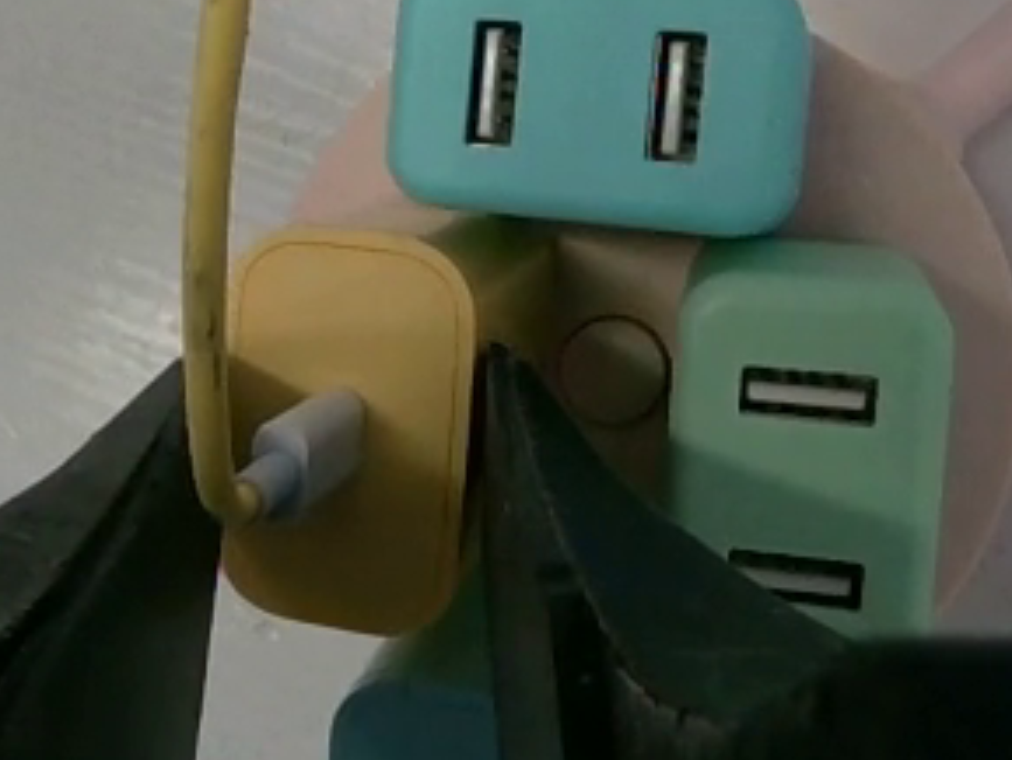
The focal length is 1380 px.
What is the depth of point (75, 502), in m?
0.10
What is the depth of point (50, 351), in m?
0.24
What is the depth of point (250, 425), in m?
0.14
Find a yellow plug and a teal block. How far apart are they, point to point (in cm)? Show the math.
Yellow plug: at (348, 330), depth ≈ 14.0 cm
Teal block: at (600, 92), depth ≈ 13.3 cm
Gap across the image ≈ 3.4 cm
Depth gap = 14.0 - 13.3 = 0.7 cm
Total distance = √(gap across the image² + depth gap²) = √(3.4² + 0.7²) = 3.5 cm
